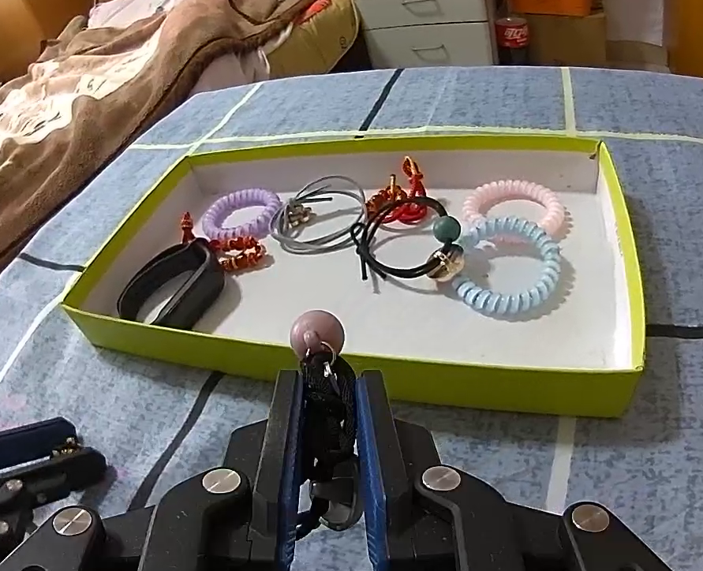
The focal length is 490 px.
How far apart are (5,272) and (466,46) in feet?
4.295

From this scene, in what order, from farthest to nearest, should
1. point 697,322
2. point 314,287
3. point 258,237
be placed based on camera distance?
point 258,237 > point 314,287 > point 697,322

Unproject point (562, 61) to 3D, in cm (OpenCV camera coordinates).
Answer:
(70.4, -72.4, 137.1)

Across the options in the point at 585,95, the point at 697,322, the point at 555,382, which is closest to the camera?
the point at 555,382

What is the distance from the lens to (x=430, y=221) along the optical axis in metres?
0.261

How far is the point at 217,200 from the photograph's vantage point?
33.0 centimetres

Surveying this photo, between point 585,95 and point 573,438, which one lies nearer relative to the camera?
point 573,438

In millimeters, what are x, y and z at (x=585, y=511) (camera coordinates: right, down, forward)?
(39, 37, 67)

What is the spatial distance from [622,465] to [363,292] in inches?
5.57

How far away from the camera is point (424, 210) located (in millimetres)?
263

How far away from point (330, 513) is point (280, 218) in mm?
201

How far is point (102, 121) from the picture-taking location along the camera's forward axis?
2.366 ft

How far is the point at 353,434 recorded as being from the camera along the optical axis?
107mm

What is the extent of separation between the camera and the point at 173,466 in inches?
7.28

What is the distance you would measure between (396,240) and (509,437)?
123mm

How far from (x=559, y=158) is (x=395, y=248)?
10.5cm

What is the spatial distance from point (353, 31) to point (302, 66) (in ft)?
0.966

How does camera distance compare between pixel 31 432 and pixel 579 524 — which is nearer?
pixel 579 524

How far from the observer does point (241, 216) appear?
0.307m

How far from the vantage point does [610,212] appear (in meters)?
0.215

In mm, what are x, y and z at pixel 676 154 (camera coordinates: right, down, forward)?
(212, -81, 256)

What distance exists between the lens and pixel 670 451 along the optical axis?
14.4 cm
